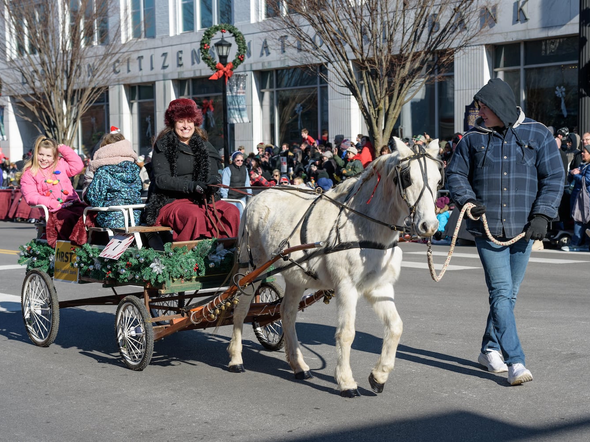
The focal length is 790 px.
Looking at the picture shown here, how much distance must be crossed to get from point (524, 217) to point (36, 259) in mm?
4859

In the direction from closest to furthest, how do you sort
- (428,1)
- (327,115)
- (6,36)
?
(428,1)
(327,115)
(6,36)

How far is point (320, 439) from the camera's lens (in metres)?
4.84

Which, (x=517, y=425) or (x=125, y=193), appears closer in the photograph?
(x=517, y=425)

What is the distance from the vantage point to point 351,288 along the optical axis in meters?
5.65

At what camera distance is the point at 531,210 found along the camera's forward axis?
5910 mm

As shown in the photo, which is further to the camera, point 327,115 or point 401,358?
point 327,115

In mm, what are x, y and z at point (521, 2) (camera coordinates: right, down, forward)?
(6138, -5916, 21444)

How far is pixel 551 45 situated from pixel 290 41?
26.5 feet

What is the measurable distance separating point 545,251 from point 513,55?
9.48 m

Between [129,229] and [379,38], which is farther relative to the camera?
[379,38]

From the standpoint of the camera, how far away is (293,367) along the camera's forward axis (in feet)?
20.9

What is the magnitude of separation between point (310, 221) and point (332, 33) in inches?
549

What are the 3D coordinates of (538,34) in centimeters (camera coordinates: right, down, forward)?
(662, -508, 2153)

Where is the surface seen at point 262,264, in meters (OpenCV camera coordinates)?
(-0.26, 0.35, 6.32)

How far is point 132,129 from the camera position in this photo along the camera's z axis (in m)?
34.9

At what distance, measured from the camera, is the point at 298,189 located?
6652mm

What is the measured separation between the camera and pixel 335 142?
74.9 ft

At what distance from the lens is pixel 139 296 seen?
298 inches

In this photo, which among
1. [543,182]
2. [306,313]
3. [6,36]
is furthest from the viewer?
[6,36]

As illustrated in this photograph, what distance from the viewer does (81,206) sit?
26.3 ft

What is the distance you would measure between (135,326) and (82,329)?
2.06 meters

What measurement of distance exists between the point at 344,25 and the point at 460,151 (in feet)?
46.9
